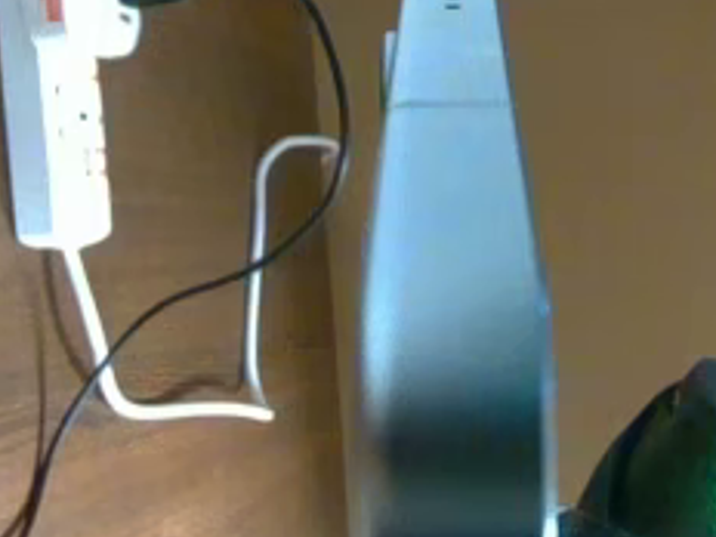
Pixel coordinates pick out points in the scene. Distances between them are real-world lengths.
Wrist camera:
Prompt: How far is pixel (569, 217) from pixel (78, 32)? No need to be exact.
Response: ~20 inches

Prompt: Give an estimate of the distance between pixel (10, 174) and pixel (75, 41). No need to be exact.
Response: 3 inches

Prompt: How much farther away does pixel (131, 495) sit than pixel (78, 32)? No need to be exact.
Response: by 4 inches

